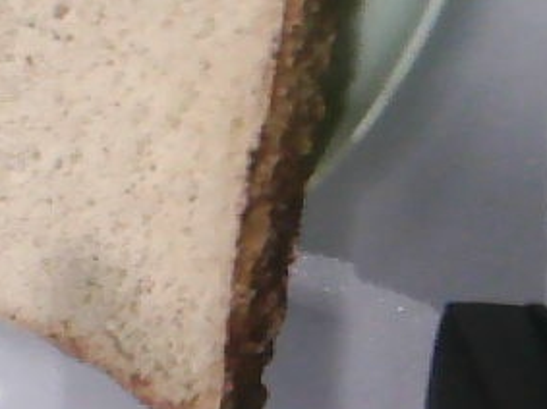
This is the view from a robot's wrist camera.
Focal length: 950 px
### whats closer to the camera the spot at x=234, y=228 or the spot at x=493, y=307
the spot at x=493, y=307

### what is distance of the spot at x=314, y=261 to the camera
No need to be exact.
roughly 7 inches

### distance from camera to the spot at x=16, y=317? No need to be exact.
roughly 7 inches

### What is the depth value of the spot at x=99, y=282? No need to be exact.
roughly 7 inches

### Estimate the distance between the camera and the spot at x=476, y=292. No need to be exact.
roughly 7 inches

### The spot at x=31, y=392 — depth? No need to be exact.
roughly 10 inches

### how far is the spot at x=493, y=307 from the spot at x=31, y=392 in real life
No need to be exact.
roughly 7 inches

